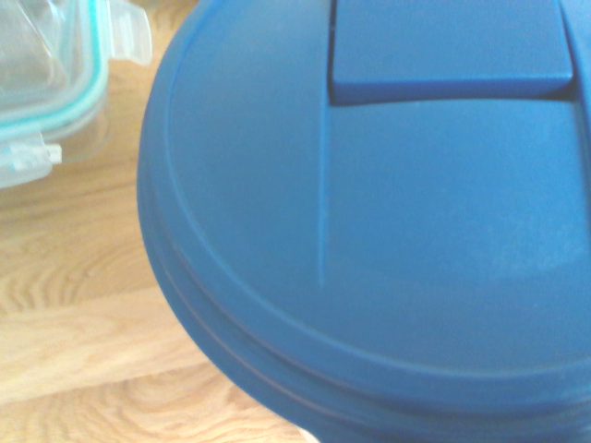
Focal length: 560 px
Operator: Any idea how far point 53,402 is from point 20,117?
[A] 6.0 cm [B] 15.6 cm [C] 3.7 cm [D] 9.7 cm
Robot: B
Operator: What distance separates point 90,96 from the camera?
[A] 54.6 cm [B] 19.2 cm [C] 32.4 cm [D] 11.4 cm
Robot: C
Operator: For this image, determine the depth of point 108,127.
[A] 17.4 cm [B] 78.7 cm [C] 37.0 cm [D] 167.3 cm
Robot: C
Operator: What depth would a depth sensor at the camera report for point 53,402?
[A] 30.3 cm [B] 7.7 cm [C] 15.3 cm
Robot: A
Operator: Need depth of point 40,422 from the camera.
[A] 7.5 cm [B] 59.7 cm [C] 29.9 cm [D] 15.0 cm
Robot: C
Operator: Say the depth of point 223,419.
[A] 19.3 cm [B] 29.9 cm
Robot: B
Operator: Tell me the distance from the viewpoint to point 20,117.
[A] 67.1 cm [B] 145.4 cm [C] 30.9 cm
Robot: C
